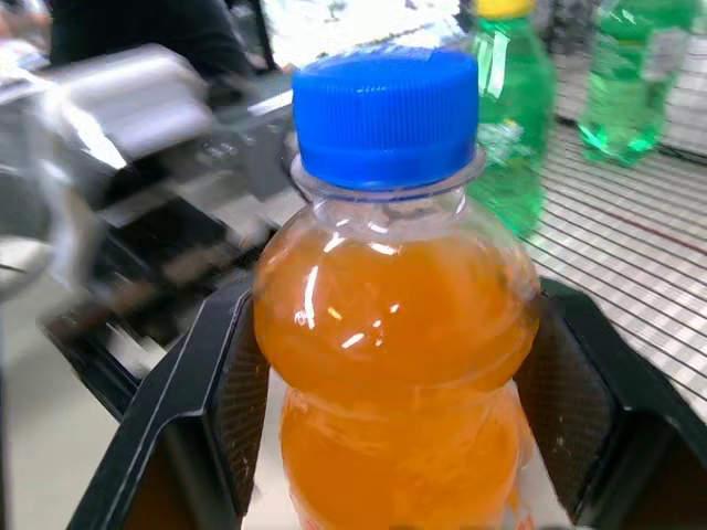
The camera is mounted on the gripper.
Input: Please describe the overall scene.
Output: A clear plastic bottle of orange liquid stands between the black jaws of a gripper. Behind it on the right, green bottles rest on a metal wire surface. The left side of the background is blurred and contains grey and black equipment.
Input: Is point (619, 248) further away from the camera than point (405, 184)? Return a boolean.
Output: True
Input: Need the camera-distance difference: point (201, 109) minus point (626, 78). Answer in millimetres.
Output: -176 mm
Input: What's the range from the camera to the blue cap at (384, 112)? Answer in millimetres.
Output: 57 mm
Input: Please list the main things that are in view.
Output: The view contains several plastic bottles, a pair of black gripper jaws, a wire rack and some blurred equipment.
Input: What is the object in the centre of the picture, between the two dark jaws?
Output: A bottle of orange liquid
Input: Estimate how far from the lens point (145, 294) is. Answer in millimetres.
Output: 151 mm
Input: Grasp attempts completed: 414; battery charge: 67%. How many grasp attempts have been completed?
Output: A total of 414 grasp attempts have been completed.
